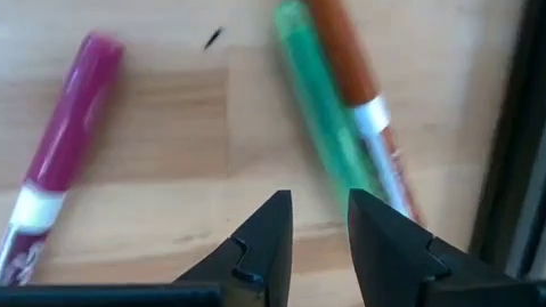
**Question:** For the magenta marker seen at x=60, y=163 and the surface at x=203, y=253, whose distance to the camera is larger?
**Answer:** surface at x=203, y=253

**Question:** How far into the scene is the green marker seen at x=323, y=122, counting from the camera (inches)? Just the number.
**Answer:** 5

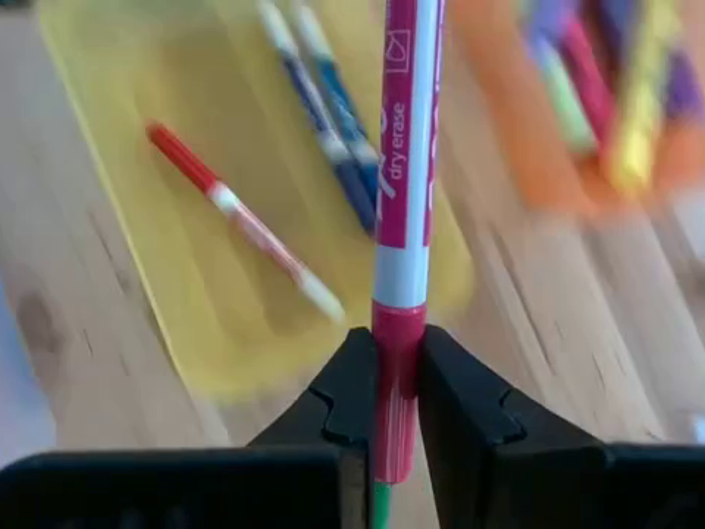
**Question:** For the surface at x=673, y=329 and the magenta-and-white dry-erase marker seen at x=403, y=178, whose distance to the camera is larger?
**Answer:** surface at x=673, y=329

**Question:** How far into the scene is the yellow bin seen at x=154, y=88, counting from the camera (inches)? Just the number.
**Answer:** 10

